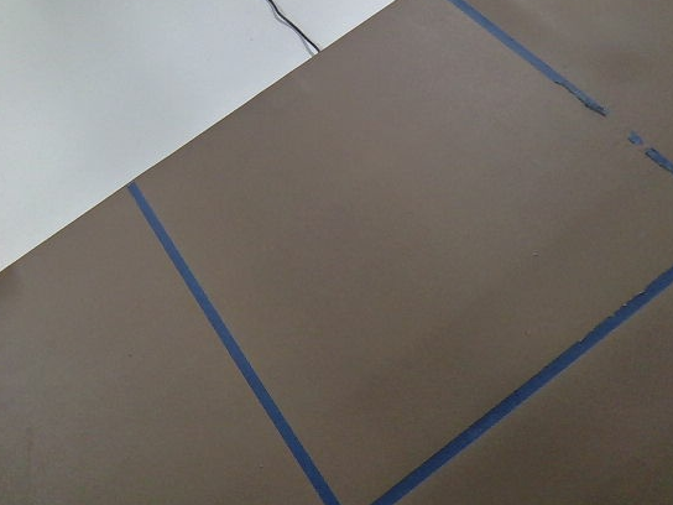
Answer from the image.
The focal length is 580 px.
Which is closer to the camera if you compare the point at 147,399 and the point at 64,83? Answer in a sentence. The nearer one is the point at 147,399.
am i right that the point at 225,500 is further from camera than the point at 300,41
Reply YES or NO. NO
What's the depth of the point at 389,46 in this frame? Tell me briefly. Maybe 61.5 centimeters.
Work out how far the point at 30,307 is from the camera's viewpoint. Tell me briefly. Depth: 55.6 centimeters.
camera to the point at 572,90 distance pls
Tell me briefly. Roughly 55.6 centimeters from the viewpoint.
Work out how far the point at 300,41 is from the point at 572,90. Tell me briefly. Looks like 37.7 centimeters.
What's the 3D distance the point at 64,83 to the point at 389,46? Answer in a sentence. My estimate is 49.5 centimeters.
